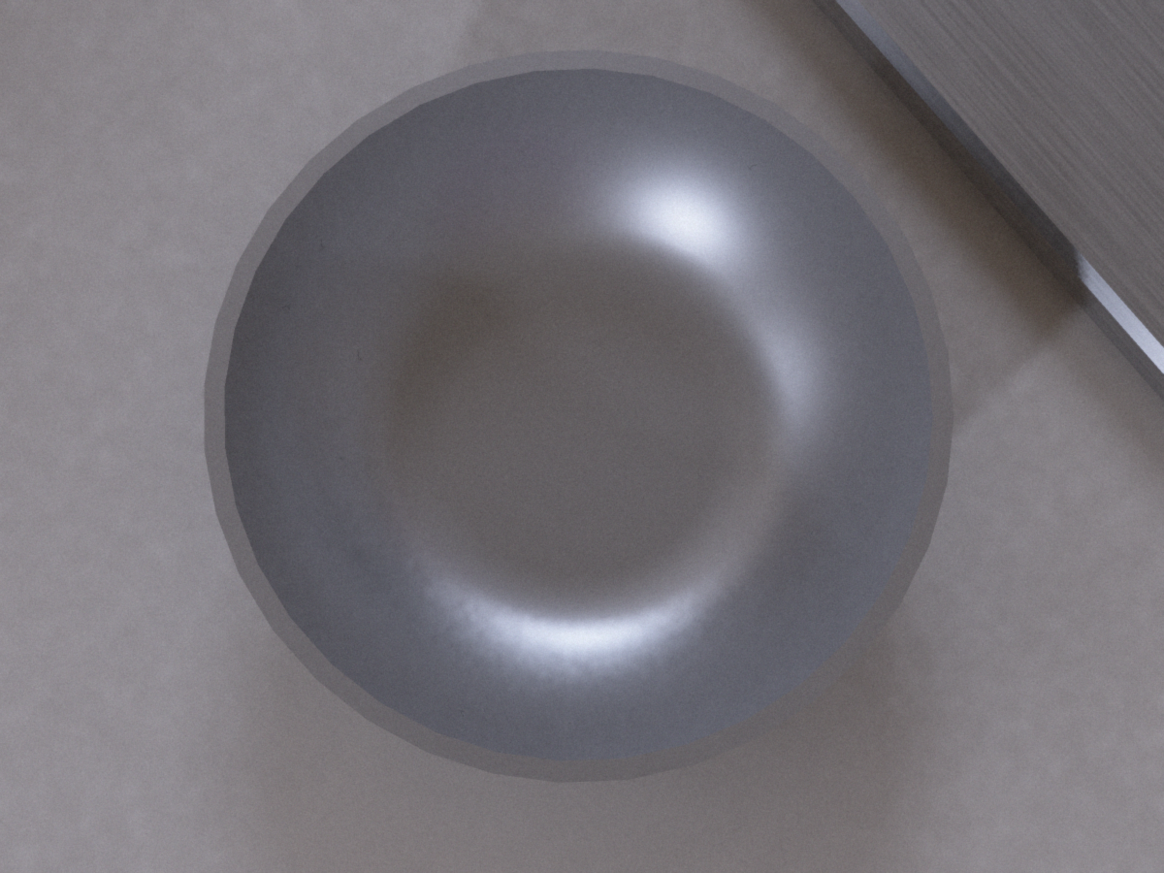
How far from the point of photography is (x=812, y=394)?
311 mm

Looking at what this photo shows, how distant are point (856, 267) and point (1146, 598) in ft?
0.23

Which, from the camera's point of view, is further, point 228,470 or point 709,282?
point 709,282

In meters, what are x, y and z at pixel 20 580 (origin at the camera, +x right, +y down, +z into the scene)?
(-0.088, 0.023, 0.316)

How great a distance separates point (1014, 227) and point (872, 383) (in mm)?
42

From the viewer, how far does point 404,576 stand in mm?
308

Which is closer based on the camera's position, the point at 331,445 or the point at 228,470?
the point at 228,470

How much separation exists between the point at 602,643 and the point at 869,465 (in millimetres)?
49

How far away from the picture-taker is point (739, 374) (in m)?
0.32

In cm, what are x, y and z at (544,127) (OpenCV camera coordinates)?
(-0.6, -4.8, 30.9)

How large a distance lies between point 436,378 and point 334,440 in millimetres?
20

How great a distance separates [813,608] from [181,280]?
115mm

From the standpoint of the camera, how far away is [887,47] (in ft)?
1.05

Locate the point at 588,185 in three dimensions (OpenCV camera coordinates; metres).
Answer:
(0.001, -0.039, 0.316)

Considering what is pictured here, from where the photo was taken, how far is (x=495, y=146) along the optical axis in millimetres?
310

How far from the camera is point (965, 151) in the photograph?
320 mm

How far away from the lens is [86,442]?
320 mm

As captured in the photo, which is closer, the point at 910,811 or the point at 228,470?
the point at 228,470

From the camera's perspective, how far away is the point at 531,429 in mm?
316

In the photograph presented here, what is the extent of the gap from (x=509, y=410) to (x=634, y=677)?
0.155 ft

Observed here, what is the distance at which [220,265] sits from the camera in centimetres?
32.6
